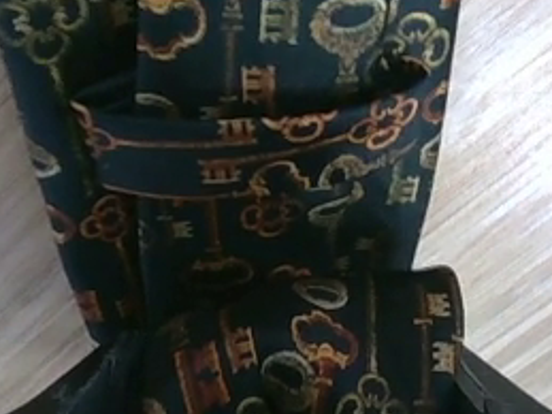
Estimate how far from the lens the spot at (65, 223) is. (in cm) 13.1 cm
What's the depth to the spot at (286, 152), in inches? 4.7 in
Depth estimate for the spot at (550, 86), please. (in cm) 14.4 cm
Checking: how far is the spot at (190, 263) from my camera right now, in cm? 13.0 cm
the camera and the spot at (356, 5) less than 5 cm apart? Nope
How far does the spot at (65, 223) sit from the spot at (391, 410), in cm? 5.7 cm
